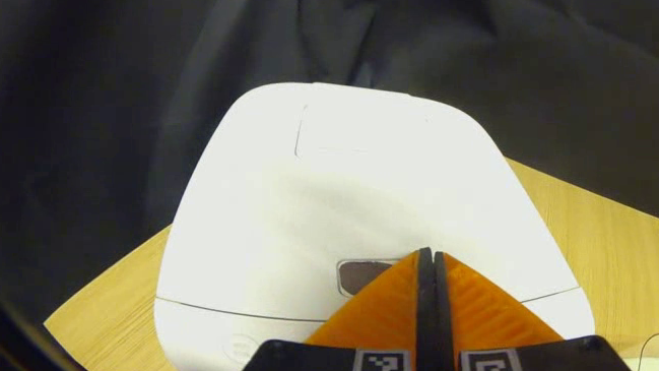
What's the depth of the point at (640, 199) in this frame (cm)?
The point at (640, 199) sits 38.5 cm from the camera.
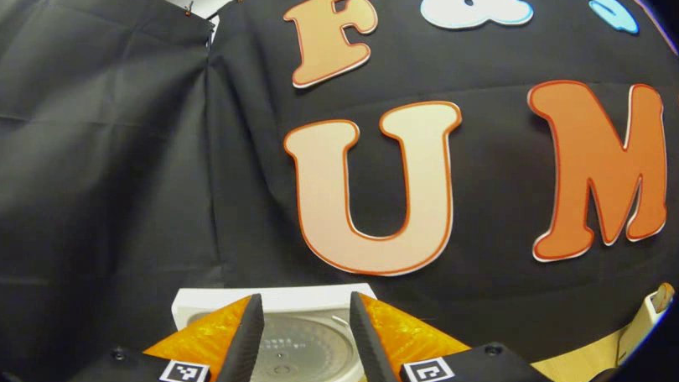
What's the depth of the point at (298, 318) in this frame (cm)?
The point at (298, 318) sits 26.0 cm from the camera.
